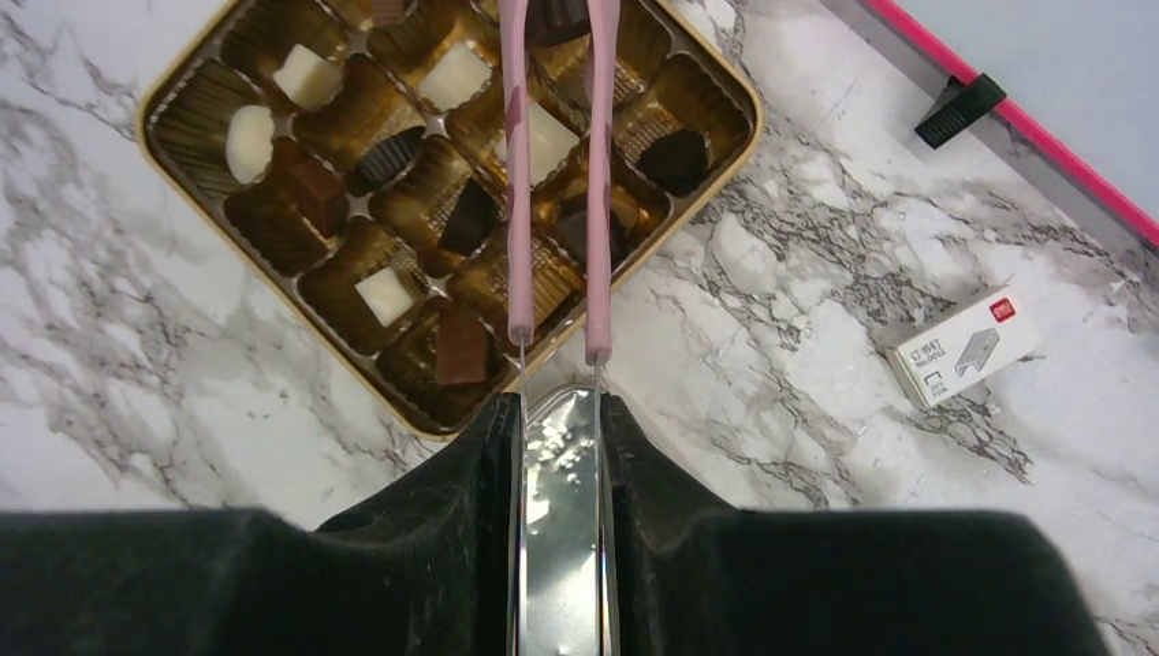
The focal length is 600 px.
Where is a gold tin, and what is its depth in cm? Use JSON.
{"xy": [682, 89], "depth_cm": 23.1}
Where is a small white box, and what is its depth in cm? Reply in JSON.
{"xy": [983, 335], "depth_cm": 25.1}
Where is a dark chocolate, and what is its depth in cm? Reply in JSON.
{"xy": [461, 340], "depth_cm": 25.2}
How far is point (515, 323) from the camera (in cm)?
13.8
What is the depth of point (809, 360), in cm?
27.3
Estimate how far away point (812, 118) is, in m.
0.27
